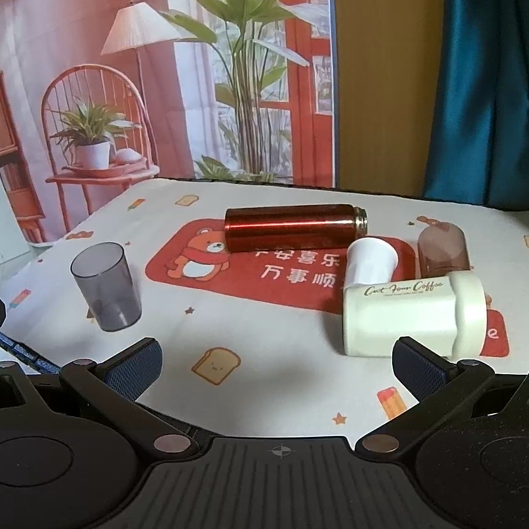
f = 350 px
### How long is the red metal tumbler @ (282, 227), measured along its longest visible side? Answer in a sentence.
In the real world, the longest dimension of the red metal tumbler @ (282, 227) is about 20.2 centimetres.

### What would you say the width of the red metal tumbler @ (282, 227) is? Answer in a sentence.
To fit around the red metal tumbler @ (282, 227), the fingers should spread 6.3 centimetres.

### Who is nearer to the camera, the red metal tumbler @ (282, 227) or the small white cup @ (371, 257)? Answer in a sentence.
From the camera's viewpoint, the closer of the red metal tumbler @ (282, 227) and the small white cup @ (371, 257) is the small white cup.

### Distance, the red metal tumbler @ (282, 227) to the small white cup @ (371, 257)? Answer in a sentence.
The distance of the red metal tumbler @ (282, 227) from the small white cup @ (371, 257) is about 14.4 centimetres.

